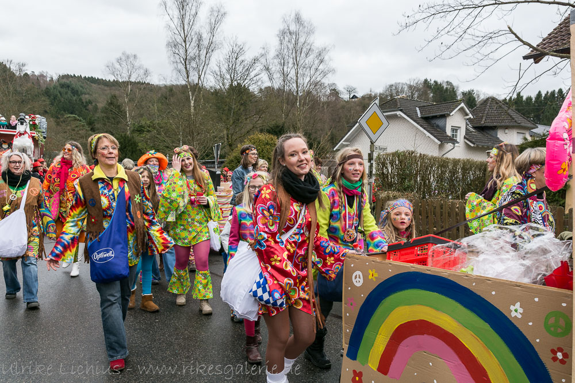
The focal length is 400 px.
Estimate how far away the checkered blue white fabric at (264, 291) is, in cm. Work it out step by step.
Endpoints: (256, 278), (283, 307)
Real span ≈ 23.8 cm
Apparent span = sqrt((283 - 256)^2 + (307 - 278)^2) = 40 px
Distance = focal length * real span / apparent span = 400 * 23.8 / 40 = 238.0 cm
